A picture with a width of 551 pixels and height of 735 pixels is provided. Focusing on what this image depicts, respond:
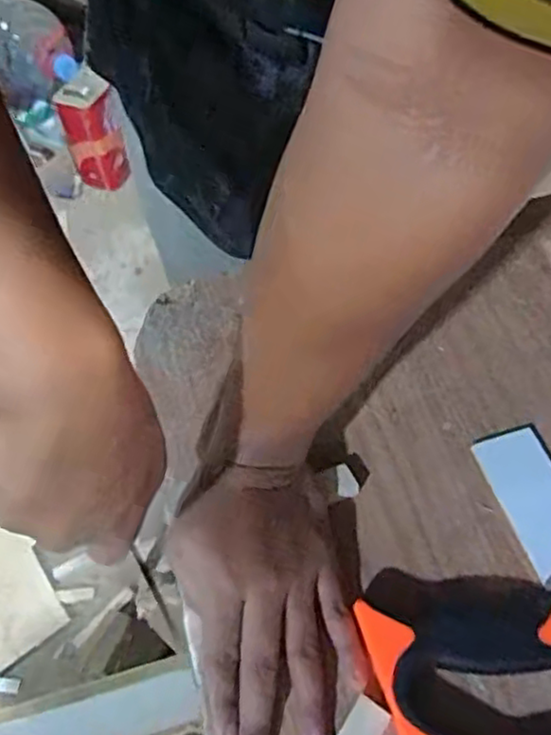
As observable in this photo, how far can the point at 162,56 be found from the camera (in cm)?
42.3

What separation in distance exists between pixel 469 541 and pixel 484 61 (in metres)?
0.302

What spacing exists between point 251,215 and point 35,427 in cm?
26.5

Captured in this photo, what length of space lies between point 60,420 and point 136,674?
2.031ft

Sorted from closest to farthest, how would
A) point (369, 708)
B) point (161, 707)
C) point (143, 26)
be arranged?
1. point (369, 708)
2. point (143, 26)
3. point (161, 707)

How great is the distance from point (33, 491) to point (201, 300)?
28.4cm

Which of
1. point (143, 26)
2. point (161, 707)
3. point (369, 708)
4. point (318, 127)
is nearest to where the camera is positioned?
point (318, 127)

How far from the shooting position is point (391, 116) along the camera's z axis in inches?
8.43

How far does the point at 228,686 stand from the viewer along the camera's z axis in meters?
0.355

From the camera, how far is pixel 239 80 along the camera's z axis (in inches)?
15.47

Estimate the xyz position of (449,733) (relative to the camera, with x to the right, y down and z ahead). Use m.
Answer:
(0.089, 0.188, 0.340)

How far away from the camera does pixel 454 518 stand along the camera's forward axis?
16.54 inches

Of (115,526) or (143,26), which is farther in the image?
(143,26)

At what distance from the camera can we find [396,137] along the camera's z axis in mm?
217

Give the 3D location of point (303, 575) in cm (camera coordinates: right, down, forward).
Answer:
(1.5, 11.7, 37.5)

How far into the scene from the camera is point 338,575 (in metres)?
0.391

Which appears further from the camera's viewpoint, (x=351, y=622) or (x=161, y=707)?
(x=161, y=707)

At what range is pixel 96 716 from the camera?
3.277ft

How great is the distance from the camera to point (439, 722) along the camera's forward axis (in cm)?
34.4

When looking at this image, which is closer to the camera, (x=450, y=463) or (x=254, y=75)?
(x=254, y=75)

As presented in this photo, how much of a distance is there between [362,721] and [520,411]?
0.738 ft

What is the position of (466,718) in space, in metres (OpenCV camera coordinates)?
(0.099, 0.183, 0.347)

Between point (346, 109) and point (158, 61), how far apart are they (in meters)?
0.253
